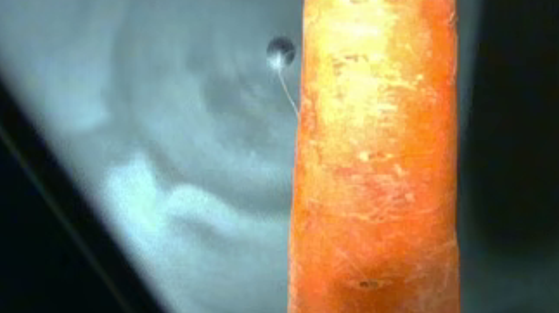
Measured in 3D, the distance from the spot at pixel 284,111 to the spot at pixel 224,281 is 5.4 centimeters.
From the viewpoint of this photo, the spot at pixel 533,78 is 14.2 centimeters away.
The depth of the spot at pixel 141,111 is 17.0 centimeters.
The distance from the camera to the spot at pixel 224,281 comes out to 17.2 centimeters.
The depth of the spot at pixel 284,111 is 15.9 centimeters.
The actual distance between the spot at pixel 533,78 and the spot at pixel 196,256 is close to 10.9 centimeters.
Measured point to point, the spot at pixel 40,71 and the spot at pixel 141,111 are 3.1 centimeters apart.
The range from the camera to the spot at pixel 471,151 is 14.9 centimeters.
